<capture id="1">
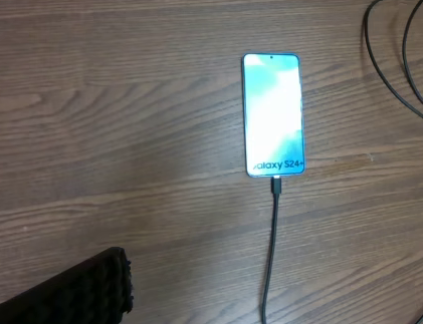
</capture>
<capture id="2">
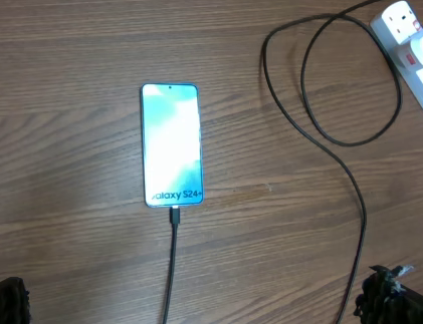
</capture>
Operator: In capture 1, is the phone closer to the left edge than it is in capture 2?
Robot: no
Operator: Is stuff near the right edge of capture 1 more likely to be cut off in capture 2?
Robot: no
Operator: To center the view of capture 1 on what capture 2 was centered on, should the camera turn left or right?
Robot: right
